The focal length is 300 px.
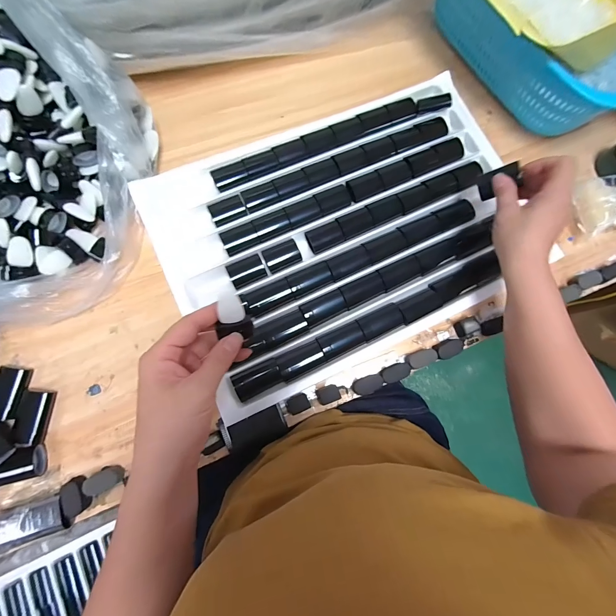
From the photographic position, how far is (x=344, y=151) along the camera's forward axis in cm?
44.0

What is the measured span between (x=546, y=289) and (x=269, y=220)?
334 mm

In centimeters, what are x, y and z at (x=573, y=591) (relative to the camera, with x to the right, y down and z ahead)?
(12.5, 13.4, 14.3)

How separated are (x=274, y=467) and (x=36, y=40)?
0.494m

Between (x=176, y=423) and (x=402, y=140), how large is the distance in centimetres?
46.8

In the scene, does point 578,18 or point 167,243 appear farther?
point 578,18

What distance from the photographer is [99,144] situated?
347 millimetres

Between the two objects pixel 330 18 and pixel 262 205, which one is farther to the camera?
pixel 330 18

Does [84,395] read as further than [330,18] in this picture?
No

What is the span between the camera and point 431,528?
17.8 centimetres

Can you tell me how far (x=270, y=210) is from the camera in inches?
16.28

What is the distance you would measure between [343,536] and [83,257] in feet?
1.366

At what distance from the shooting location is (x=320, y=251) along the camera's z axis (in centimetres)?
41.5

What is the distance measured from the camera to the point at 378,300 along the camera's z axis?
0.406m

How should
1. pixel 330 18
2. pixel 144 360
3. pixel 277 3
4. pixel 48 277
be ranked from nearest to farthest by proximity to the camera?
pixel 144 360 < pixel 48 277 < pixel 277 3 < pixel 330 18

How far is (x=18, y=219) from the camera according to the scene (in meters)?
0.359

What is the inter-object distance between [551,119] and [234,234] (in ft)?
1.621

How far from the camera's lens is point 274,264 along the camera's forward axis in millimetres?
404

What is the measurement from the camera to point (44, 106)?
1.176 ft

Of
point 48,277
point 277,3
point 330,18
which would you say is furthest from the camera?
point 330,18

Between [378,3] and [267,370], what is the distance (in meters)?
0.612

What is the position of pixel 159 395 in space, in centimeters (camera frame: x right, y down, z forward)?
(-11.2, 6.6, 23.0)

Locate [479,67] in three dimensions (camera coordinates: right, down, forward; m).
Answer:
(0.275, -0.386, 0.488)
